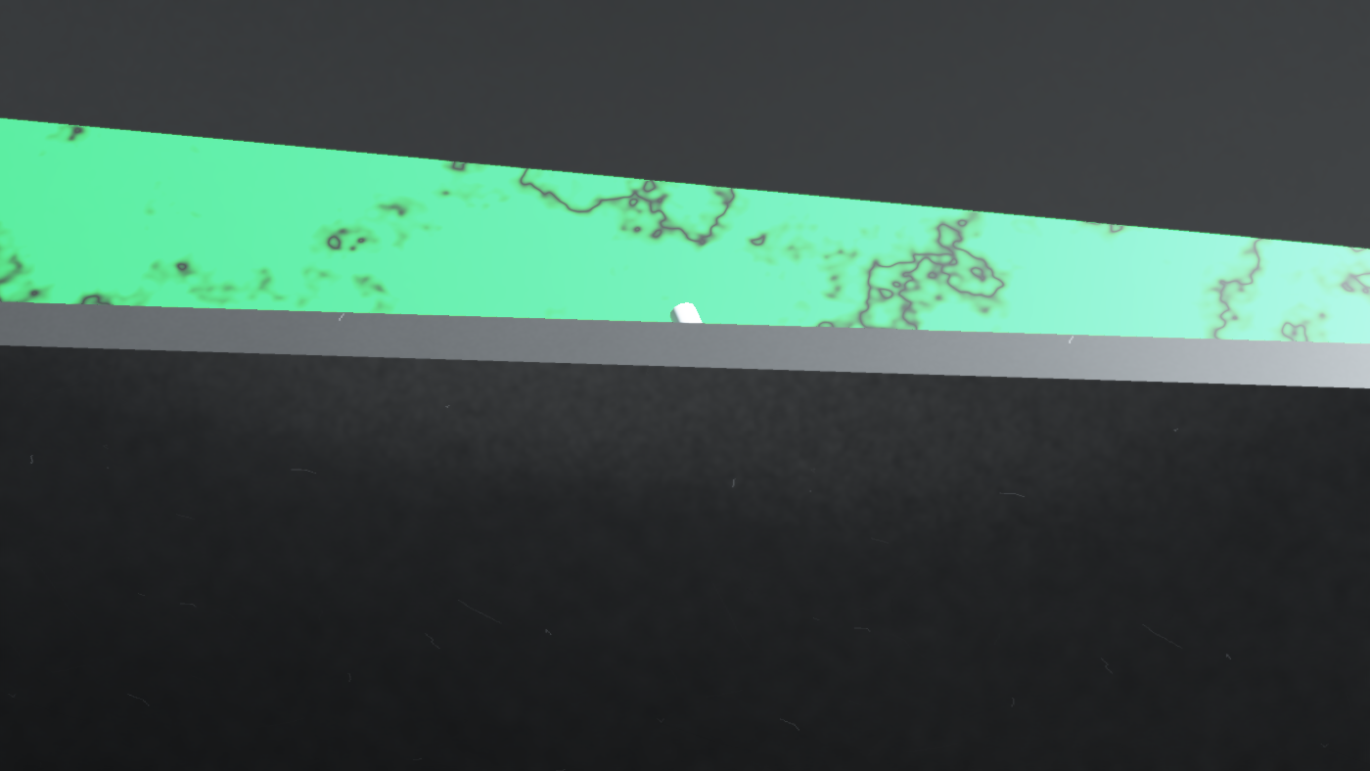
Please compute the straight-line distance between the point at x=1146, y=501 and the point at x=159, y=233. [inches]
~9.2in
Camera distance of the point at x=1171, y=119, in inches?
~70.1in
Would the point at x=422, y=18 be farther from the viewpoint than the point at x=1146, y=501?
Yep
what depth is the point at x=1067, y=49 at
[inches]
~71.3in
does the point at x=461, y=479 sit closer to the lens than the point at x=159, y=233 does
Yep
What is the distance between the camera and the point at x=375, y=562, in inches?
~21.4in
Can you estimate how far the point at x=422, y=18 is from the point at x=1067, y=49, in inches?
~12.0in
